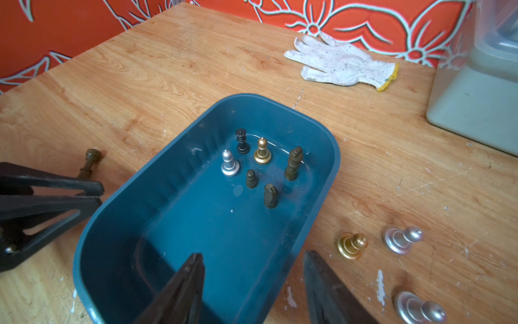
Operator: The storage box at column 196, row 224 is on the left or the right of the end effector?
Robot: left
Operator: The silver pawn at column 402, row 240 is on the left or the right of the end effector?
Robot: right
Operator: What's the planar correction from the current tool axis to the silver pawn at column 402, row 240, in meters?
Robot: 0.152 meters to the right, 0.066 meters down
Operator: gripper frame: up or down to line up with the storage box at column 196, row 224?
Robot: down
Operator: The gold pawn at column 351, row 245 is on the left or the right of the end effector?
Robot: right
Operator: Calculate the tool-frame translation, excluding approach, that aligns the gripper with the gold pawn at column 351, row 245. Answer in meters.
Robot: 0.099 meters to the right, 0.067 meters down
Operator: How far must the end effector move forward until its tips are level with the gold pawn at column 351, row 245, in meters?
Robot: 0.066 meters
